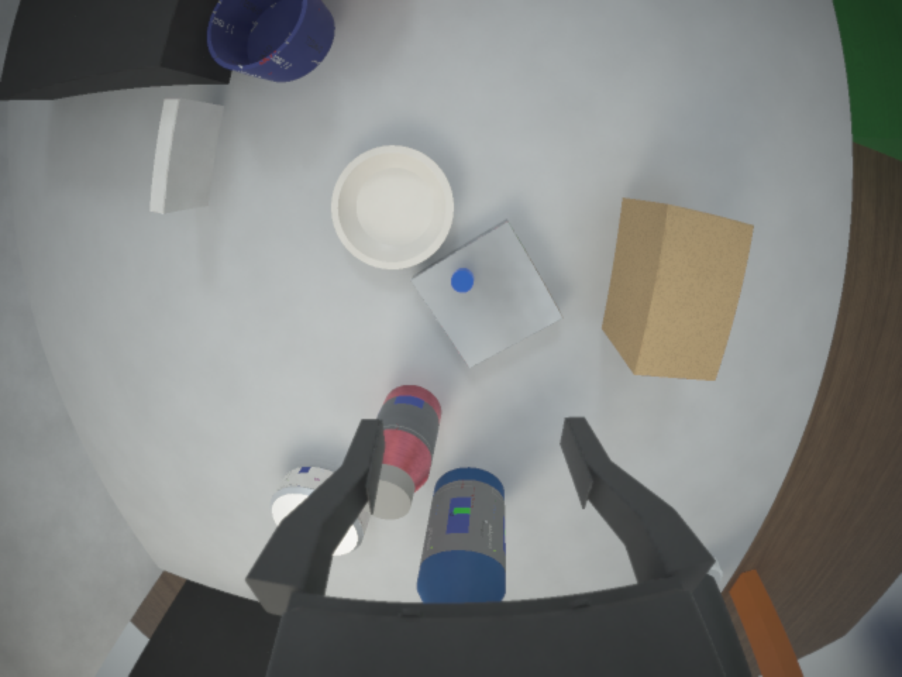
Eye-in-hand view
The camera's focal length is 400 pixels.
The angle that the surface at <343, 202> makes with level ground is 50 degrees.
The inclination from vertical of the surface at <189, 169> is 0 degrees.
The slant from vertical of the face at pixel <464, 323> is 90 degrees.
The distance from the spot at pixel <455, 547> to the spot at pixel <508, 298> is 15.5 cm.
